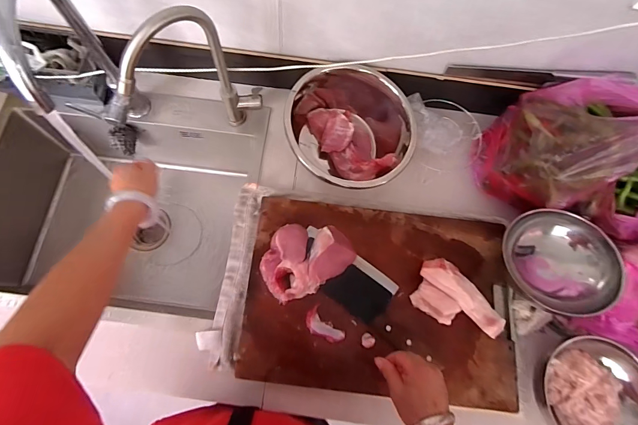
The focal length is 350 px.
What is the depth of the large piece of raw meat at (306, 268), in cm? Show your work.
Edge pixels: (268, 290), (343, 234)
Physical size ≈ 15.7 cm
Apparent size = √((343 − 268)² + (290 − 234)²) = 94 px
Distance from the camera = focal length × physical size ÷ apparent size = 350 × 15.7 ÷ 94 = 58.5 cm
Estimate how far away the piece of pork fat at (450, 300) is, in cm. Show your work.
Edge pixels: (419, 273), (504, 328)
Physical size ≈ 16.4 cm
Apparent size = √((504 − 419)² + (328 − 273)²) = 101 px
Distance from the camera = focal length × physical size ÷ apparent size = 350 × 16.4 ÷ 101 = 56.8 cm
